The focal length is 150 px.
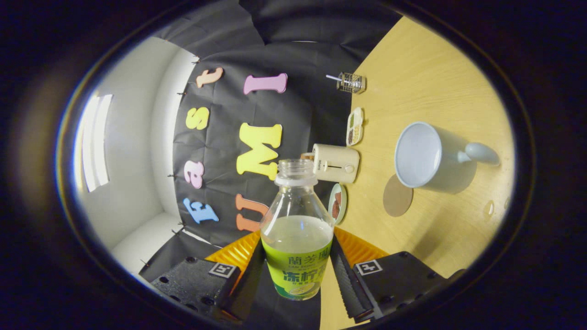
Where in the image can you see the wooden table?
(427, 73)

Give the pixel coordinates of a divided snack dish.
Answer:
(355, 126)

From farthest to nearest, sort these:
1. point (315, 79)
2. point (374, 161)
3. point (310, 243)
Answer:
point (315, 79), point (374, 161), point (310, 243)

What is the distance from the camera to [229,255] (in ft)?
0.273

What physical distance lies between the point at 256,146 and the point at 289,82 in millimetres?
493

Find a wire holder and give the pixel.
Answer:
[351, 82]

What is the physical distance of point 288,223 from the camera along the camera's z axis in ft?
0.334

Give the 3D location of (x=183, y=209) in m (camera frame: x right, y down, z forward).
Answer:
(-1.100, 0.459, 1.038)

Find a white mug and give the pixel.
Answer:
(419, 155)

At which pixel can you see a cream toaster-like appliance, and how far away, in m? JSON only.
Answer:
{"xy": [336, 162], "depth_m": 0.503}

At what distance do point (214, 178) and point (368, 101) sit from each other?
1065mm

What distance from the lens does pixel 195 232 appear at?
1021 millimetres

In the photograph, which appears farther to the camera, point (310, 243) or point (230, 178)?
point (230, 178)

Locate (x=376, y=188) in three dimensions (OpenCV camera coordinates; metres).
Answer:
(0.238, 0.072, 0.401)

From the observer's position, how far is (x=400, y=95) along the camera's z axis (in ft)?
0.881

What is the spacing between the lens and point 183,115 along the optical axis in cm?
87.4

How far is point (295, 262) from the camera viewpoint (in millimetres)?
93

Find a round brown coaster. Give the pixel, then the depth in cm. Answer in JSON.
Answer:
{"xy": [397, 196], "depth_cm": 27.4}

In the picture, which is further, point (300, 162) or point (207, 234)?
point (207, 234)

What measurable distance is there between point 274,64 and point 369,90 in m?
0.638

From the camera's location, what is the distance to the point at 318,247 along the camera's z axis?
96mm

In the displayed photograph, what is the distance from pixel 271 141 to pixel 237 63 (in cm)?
76.5

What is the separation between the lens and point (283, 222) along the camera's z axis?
103mm
